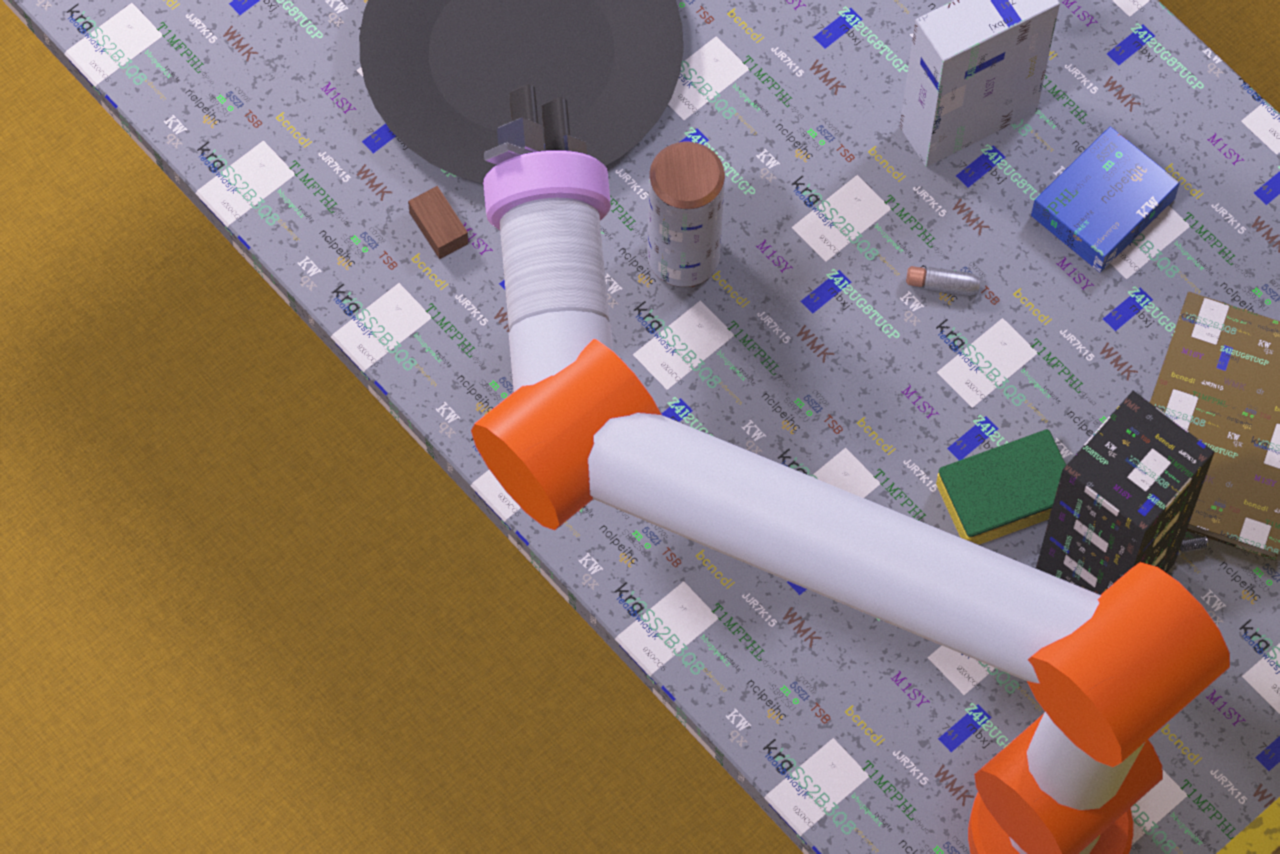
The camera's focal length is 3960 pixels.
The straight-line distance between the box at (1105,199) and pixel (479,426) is 2 feet.
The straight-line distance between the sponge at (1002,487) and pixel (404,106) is 2 feet.
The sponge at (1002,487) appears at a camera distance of 9 feet.
